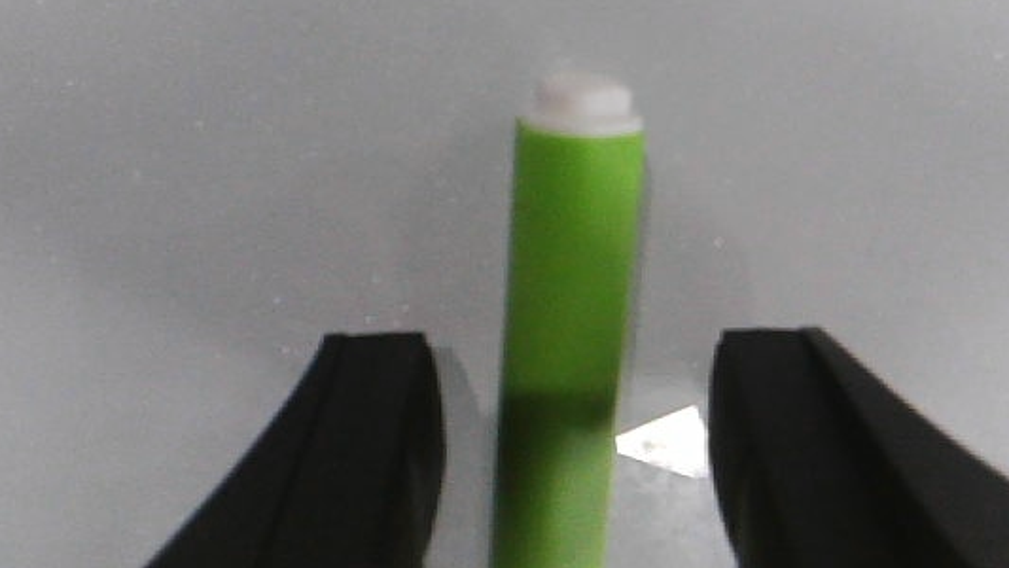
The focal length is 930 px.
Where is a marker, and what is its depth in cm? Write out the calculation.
Pixel: (565, 368)
Edges: (501, 351), (622, 358)
Size in the image = √((622 − 501)² + (358 − 351)²) = 121 px
Physical size ≈ 1.5 cm
Depth = focal length × physical size ÷ size in the image = 930 × 1.5 ÷ 121 = 11.5 cm
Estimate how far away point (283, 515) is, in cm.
8.2
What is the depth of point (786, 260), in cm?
12.0
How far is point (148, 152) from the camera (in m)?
0.119
